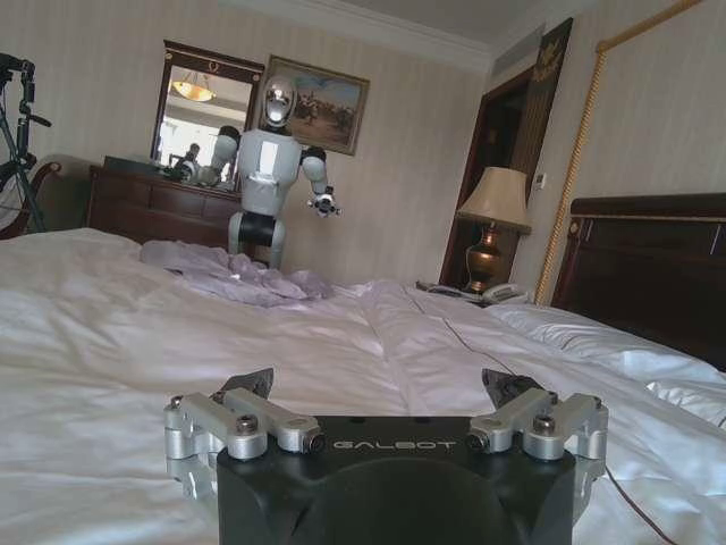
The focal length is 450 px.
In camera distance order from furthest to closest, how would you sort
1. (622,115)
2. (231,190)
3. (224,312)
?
(231,190), (622,115), (224,312)

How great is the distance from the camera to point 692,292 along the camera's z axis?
4.690ft

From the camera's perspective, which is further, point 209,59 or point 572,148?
point 209,59

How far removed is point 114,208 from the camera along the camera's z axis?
9.946 ft

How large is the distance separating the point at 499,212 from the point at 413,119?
5.366 feet

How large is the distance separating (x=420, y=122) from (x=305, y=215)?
1.235 m

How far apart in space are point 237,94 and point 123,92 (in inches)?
34.14

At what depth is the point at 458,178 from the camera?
381.9 cm

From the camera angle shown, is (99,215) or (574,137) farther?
(99,215)

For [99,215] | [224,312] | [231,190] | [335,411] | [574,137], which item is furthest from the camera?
[231,190]

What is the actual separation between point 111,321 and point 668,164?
1922 millimetres

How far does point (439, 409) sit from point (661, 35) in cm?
206.3

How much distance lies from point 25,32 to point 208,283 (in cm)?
340.2

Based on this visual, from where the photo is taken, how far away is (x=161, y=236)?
3.117m

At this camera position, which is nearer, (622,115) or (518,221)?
(622,115)

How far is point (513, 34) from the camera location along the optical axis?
10.811 feet

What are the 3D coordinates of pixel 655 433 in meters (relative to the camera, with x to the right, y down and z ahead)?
(0.397, 0.211, 0.589)

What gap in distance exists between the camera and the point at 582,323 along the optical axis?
161.5cm

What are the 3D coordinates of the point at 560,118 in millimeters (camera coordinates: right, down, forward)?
(1143, -884, 2487)

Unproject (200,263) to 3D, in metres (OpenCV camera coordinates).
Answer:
(-0.471, -0.035, 1.327)

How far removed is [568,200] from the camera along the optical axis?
7.440ft

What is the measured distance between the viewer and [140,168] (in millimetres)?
3049

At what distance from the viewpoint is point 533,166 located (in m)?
2.676
